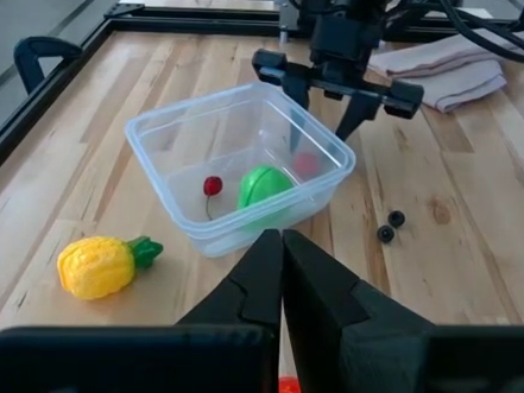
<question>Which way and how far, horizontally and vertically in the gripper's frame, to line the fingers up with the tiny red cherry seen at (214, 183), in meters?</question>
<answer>It's 0.049 meters left and 0.077 meters down.</answer>
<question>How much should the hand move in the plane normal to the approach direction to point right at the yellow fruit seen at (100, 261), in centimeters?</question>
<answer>Move 12.5 centimeters left and 9.9 centimeters down.</answer>
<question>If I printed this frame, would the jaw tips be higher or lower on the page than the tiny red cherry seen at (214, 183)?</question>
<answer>The jaw tips are lower in the frame.</answer>
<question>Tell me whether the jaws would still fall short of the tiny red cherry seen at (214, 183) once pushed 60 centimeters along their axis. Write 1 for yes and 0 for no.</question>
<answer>0</answer>
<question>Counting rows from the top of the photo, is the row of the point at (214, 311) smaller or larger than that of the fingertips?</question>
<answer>The row number is larger for the point at (214, 311).</answer>
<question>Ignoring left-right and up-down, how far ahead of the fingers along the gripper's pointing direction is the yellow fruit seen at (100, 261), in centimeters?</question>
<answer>Roughly 15.5 centimeters ahead of the tips.</answer>
